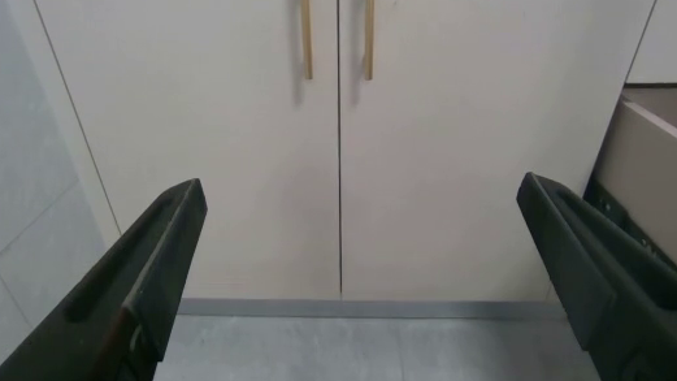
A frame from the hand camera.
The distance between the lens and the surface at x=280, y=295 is 87.9 centimetres.
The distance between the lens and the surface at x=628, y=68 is 60.0 centimetres.
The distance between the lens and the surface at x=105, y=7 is 57.1 centimetres.
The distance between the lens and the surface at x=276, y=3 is 56.2 centimetres.
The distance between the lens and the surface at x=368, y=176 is 70.8 centimetres.
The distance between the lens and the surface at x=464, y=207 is 73.9 centimetres.
